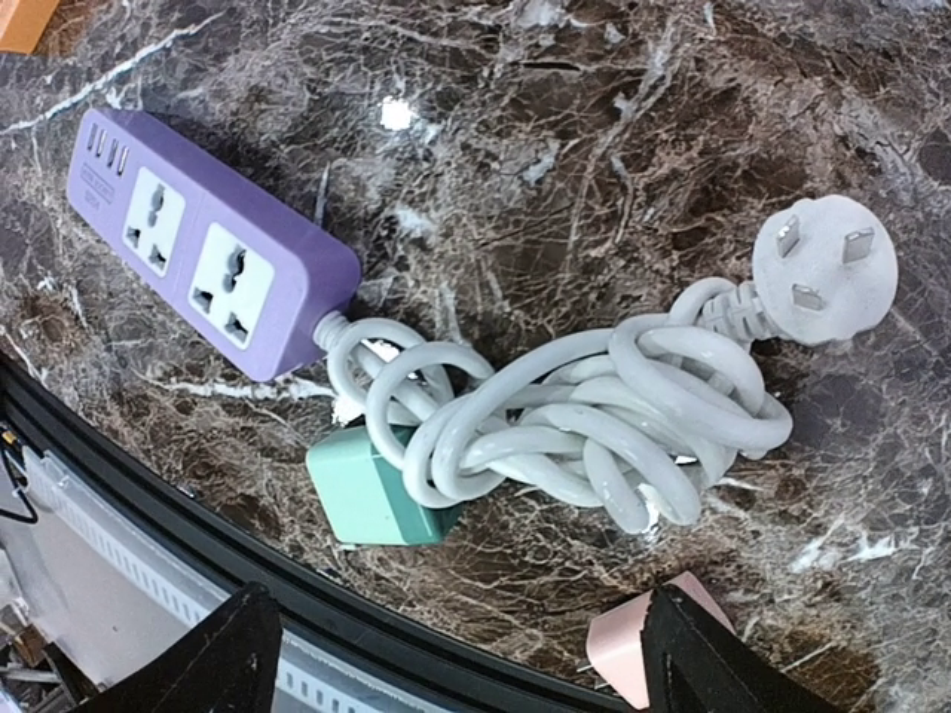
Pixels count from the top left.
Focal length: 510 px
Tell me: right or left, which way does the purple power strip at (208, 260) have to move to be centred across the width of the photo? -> Right.
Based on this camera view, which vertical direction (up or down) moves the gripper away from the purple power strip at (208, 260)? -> Down.
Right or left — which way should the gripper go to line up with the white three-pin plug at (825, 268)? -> Right.
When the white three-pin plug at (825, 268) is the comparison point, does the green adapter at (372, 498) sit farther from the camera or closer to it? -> Farther.
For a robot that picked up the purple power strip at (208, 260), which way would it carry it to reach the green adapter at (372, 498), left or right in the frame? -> Right.
